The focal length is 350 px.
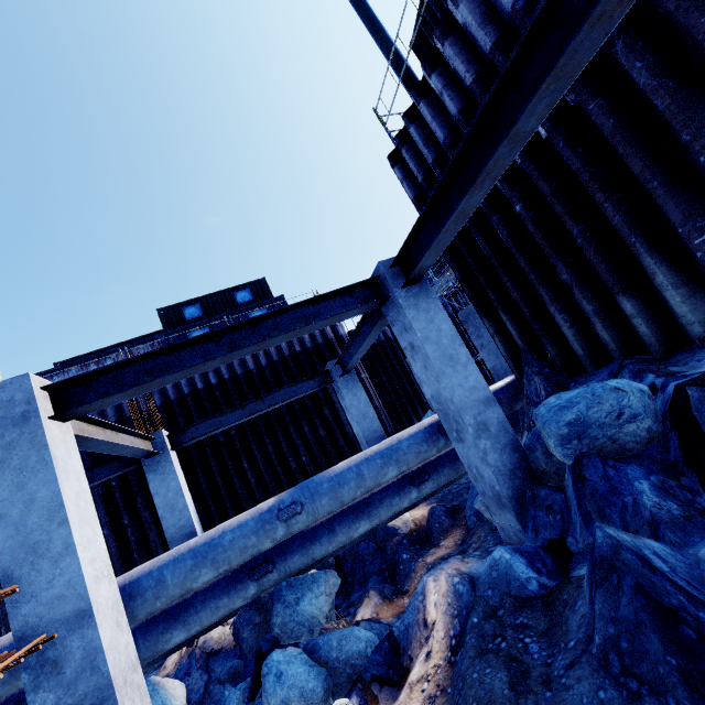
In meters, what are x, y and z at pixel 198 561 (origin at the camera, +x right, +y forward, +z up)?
(-2.27, 5.21, -3.09)

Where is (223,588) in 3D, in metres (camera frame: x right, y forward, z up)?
(-2.08, 5.66, -3.80)

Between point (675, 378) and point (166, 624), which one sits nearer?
point (675, 378)

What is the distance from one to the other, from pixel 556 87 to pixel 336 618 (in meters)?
7.75

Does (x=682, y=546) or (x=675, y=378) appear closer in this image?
(x=682, y=546)

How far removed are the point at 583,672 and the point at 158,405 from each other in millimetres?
13649

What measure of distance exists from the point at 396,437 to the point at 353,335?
241 centimetres

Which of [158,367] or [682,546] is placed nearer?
[682,546]

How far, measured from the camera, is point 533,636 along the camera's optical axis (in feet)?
8.98

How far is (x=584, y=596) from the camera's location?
2.65m

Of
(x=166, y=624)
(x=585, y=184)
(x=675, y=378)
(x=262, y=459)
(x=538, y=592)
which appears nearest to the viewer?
(x=538, y=592)

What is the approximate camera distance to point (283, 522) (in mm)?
5621

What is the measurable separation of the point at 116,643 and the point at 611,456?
16.9ft

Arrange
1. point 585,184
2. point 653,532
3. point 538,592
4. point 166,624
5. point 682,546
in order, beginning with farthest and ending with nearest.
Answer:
point 166,624 → point 585,184 → point 538,592 → point 653,532 → point 682,546

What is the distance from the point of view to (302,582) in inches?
247

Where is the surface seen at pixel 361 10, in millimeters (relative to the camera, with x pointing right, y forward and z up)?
(218, 8195, 7952)

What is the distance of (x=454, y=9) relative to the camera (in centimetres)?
540

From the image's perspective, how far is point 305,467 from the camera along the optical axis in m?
13.2

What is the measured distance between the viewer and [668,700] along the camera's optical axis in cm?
178

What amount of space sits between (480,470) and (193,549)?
14.4ft

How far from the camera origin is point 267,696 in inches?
169

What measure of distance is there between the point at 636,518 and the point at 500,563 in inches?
50.7

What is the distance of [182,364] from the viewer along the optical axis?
443 cm
